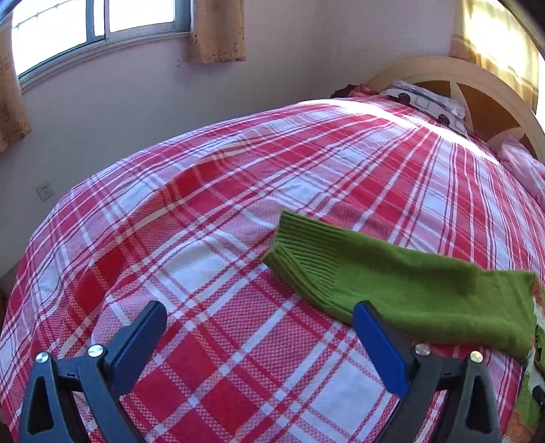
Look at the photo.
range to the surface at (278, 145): 0.371 m
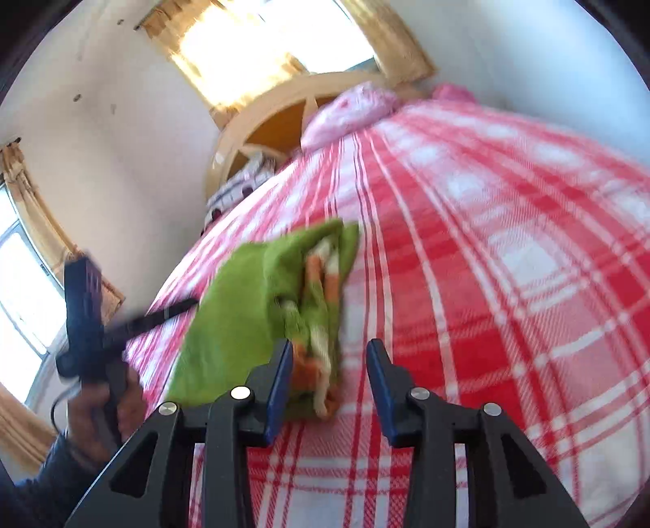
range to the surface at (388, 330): 0.189 m
